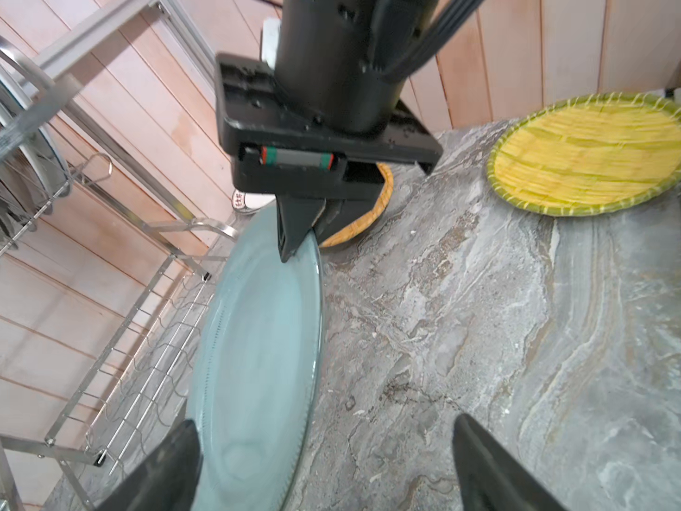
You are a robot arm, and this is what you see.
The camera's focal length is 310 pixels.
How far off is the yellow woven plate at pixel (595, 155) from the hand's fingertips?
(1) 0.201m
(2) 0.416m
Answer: 2
